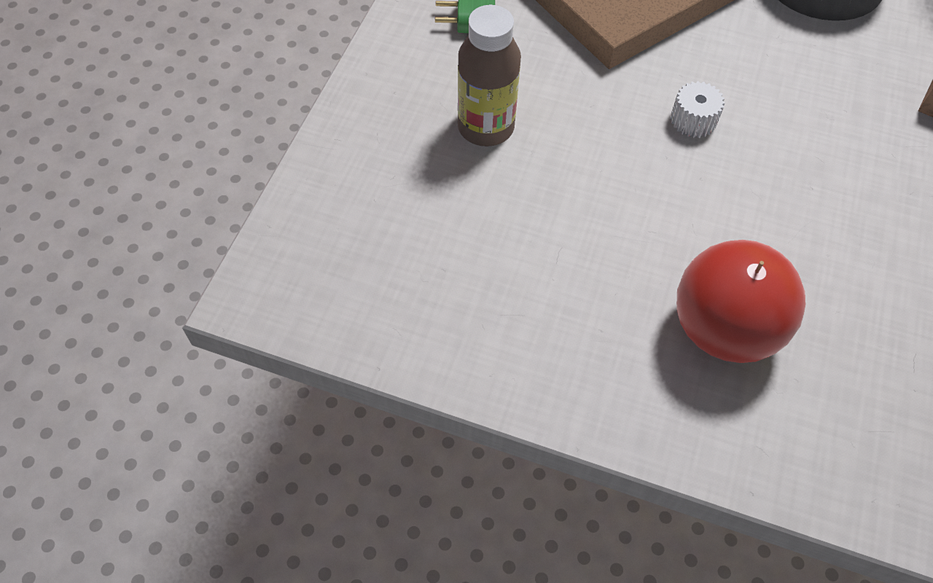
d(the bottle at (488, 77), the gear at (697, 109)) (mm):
166
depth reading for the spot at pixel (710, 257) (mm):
543
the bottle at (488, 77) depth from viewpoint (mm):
600
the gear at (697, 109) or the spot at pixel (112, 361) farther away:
spot at pixel (112, 361)
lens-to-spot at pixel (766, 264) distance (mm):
530
